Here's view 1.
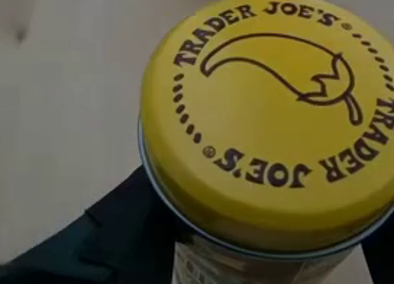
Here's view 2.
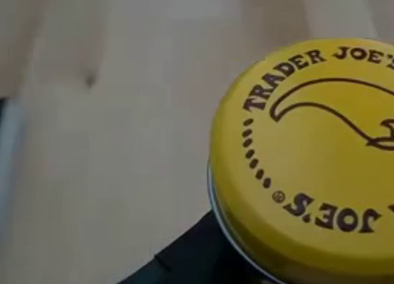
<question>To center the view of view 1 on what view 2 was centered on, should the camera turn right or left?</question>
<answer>left</answer>
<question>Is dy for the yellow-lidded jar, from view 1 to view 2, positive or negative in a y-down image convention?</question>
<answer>positive</answer>
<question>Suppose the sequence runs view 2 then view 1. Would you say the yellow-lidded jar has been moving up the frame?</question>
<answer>yes</answer>
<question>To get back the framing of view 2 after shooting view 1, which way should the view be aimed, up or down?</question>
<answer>up</answer>
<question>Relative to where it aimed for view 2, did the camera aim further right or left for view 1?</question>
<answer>right</answer>
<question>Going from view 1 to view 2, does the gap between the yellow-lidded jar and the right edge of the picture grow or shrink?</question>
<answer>shrink</answer>
